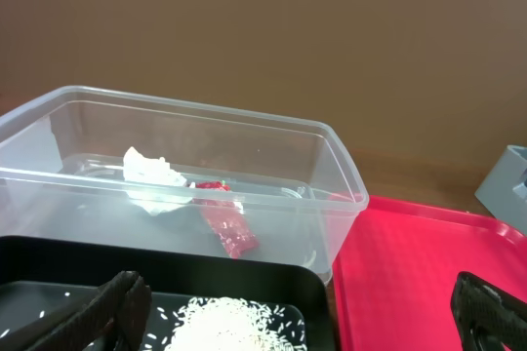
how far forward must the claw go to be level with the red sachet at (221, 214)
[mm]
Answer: Still 143 mm.
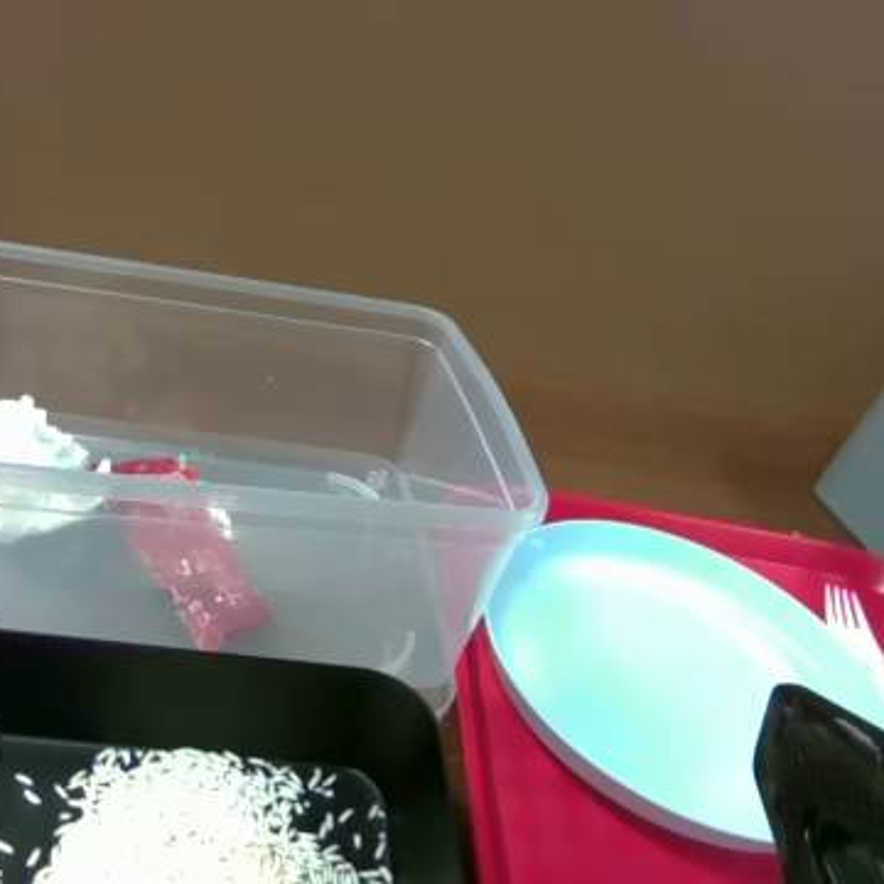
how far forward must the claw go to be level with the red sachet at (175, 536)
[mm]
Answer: Still 140 mm.
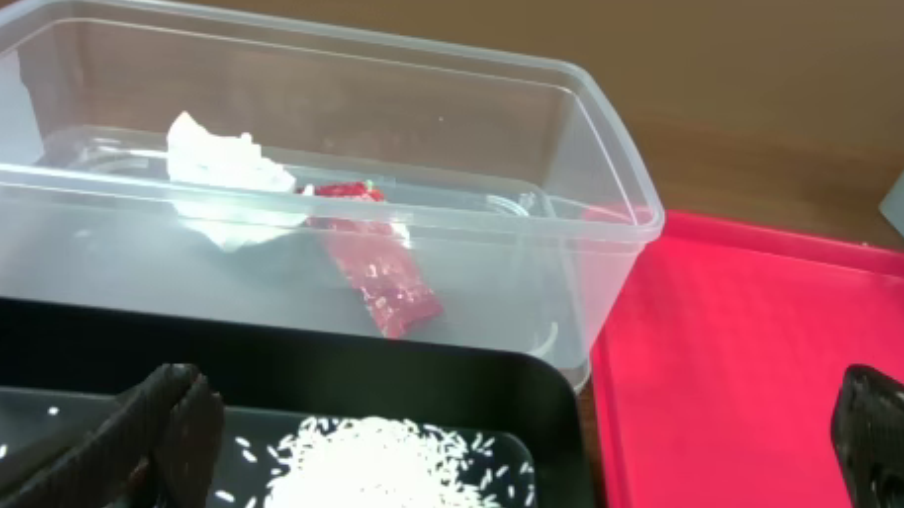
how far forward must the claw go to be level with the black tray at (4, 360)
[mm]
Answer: Still 118 mm.
